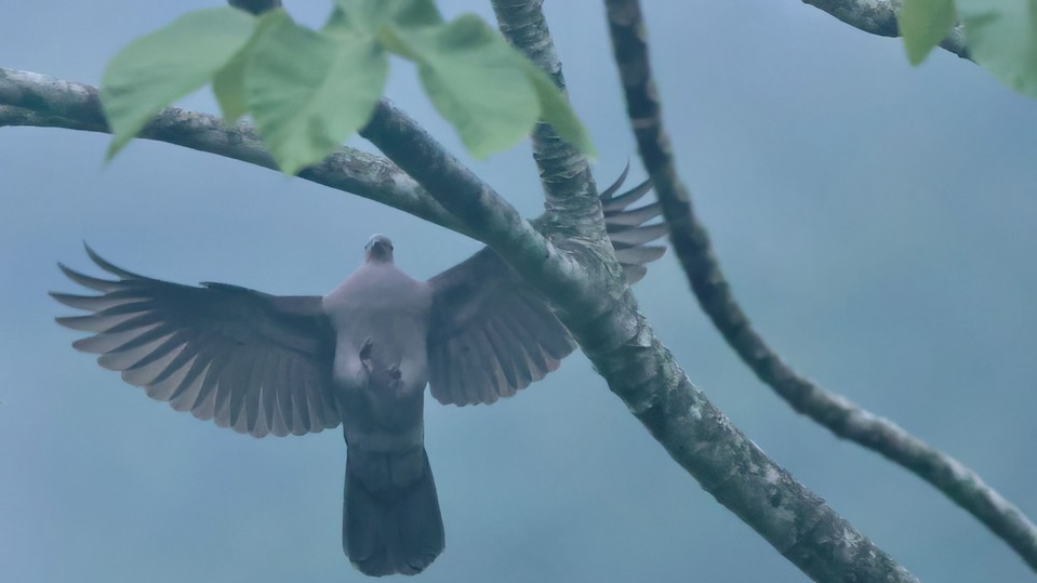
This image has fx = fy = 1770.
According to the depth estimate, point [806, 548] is 1.4 m from the camera.
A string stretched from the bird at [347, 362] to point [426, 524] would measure 0.2 m.
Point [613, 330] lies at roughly 1.3 m from the camera.
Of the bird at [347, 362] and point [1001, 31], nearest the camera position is point [1001, 31].
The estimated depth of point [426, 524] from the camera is 1.8 m.
